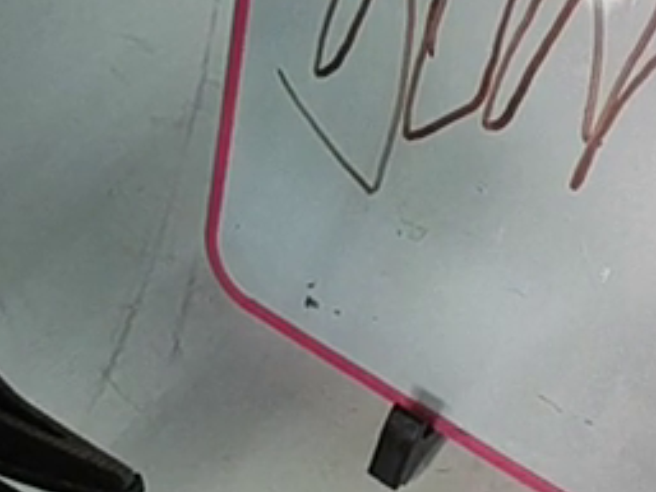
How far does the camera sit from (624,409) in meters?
0.26

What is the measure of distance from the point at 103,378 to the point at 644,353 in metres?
0.23

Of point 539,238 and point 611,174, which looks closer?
point 611,174

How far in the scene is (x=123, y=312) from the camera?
1.282 ft

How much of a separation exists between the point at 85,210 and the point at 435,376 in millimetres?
208

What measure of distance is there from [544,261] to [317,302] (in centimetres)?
9.3

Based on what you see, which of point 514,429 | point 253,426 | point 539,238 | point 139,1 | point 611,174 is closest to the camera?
point 611,174

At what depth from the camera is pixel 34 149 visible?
0.45m

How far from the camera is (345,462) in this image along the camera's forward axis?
0.34 meters

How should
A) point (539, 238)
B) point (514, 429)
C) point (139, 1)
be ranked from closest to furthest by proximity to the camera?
point (539, 238) → point (514, 429) → point (139, 1)

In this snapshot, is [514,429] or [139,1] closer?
[514,429]

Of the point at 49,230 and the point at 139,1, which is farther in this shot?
the point at 139,1

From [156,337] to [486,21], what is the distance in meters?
0.21

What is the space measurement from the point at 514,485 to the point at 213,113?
23.2cm

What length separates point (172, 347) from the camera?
378 millimetres

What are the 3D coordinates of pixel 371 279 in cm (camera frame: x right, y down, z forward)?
(1.5, 1.1, 30.4)

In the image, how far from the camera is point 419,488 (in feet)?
1.07

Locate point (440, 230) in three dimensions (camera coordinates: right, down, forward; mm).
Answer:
(36, -4, 281)

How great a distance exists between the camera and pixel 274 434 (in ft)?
1.15

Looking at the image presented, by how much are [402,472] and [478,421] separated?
0.03 meters

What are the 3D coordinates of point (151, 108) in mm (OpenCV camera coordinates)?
(-91, -71, 446)

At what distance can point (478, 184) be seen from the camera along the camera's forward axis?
0.27 metres

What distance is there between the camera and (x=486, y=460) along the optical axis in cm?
32.7
